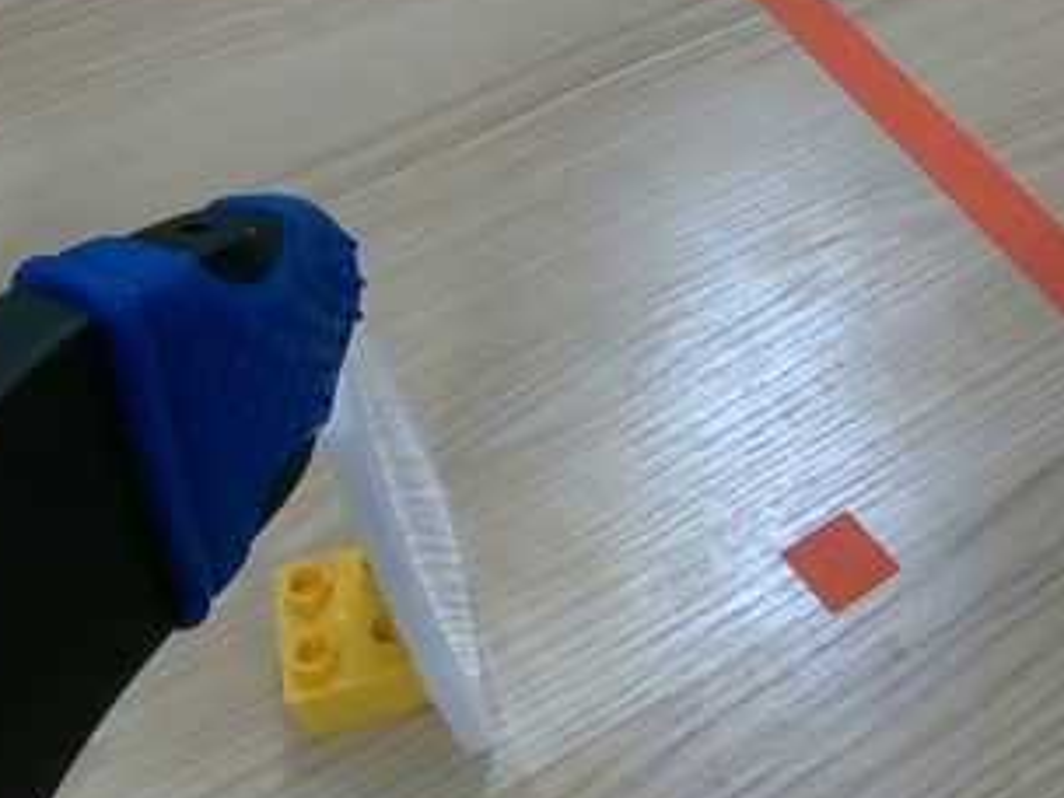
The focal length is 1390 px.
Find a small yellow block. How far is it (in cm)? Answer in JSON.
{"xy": [348, 670], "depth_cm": 28.3}
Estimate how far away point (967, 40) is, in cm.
43.9
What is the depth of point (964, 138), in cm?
41.0
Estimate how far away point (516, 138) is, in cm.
41.1
